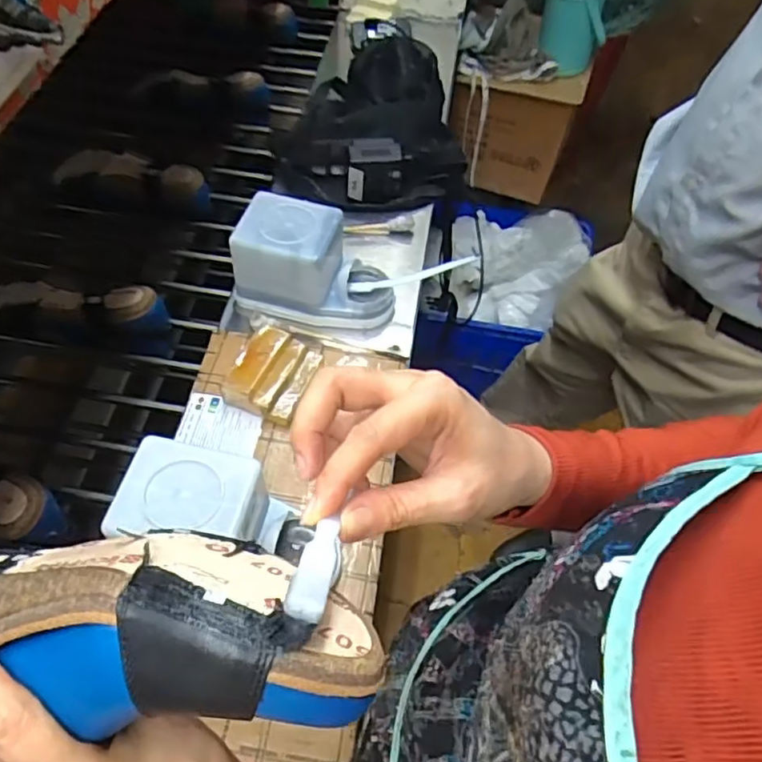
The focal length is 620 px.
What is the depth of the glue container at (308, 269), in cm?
74.4
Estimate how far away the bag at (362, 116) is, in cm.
95.1
